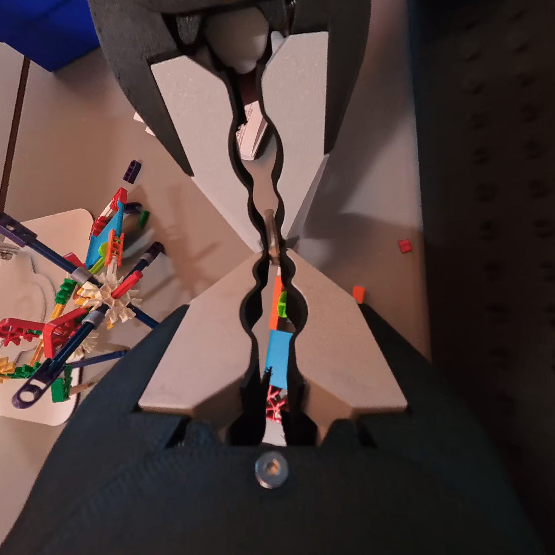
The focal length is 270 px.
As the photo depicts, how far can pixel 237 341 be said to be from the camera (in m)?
0.080

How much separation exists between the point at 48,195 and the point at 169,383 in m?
0.392

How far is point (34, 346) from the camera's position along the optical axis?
28.6 cm

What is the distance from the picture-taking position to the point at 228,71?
11.1cm

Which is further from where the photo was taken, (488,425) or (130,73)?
(488,425)

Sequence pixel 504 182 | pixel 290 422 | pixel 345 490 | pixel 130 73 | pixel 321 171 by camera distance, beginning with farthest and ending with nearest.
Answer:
pixel 290 422
pixel 504 182
pixel 321 171
pixel 130 73
pixel 345 490

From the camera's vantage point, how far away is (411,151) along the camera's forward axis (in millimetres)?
190

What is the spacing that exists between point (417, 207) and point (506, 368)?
0.345 feet

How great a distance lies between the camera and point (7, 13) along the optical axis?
0.973 ft

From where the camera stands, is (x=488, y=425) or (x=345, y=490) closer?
(x=345, y=490)

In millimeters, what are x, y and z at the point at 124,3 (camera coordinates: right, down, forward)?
(-49, -87, 87)

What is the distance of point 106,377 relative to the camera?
2.71 inches

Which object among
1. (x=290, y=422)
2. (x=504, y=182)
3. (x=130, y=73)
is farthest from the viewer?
(x=290, y=422)

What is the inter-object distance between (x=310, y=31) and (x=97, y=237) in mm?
264

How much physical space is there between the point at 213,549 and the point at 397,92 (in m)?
0.254

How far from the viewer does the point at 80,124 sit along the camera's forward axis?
1.096 feet

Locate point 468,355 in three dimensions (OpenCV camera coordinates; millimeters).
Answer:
(99, 41, 142)

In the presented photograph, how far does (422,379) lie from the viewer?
0.228ft

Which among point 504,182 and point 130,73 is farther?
point 504,182

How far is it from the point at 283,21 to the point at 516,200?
0.465ft

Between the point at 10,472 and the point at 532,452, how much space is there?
44.5cm

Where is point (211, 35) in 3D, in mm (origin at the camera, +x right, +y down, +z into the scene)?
(-26, -93, 105)

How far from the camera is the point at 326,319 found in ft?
0.289
